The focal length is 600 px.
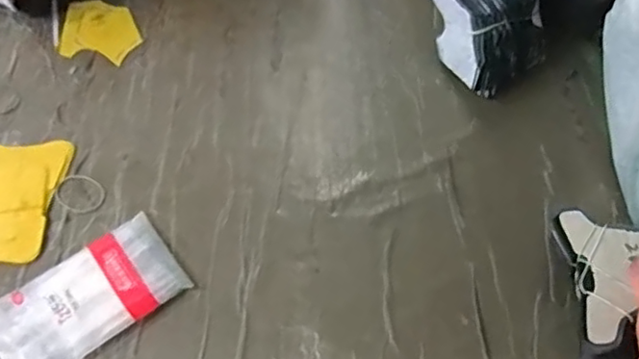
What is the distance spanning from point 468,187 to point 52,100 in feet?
1.77

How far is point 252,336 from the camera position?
61.2cm

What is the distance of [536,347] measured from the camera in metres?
0.55

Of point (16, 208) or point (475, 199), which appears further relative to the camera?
point (16, 208)

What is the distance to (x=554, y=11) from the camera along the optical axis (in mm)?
695

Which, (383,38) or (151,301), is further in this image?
(383,38)

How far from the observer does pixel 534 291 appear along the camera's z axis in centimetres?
58.2

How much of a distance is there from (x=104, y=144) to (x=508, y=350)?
1.754 ft

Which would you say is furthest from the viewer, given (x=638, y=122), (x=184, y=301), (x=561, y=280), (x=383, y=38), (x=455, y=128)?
(x=383, y=38)

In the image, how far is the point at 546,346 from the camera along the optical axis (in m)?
0.55

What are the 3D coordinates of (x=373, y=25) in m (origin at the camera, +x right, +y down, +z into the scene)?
(0.076, -0.211, 0.825)

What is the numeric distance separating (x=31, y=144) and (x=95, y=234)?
0.17 metres

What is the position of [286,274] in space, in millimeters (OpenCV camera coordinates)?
(-32, 100, 648)

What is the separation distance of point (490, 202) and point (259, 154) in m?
0.28

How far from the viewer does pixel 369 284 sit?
621 millimetres

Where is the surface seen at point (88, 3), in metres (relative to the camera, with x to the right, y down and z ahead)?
(-0.320, -0.249, 0.916)

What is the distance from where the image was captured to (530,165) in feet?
2.18

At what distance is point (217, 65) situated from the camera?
822mm

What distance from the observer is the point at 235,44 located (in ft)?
2.74

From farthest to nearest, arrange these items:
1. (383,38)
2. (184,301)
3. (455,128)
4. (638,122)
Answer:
(383,38), (455,128), (184,301), (638,122)

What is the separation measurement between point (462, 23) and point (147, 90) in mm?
410

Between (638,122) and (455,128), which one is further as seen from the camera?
(455,128)

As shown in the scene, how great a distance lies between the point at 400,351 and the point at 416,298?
0.06m
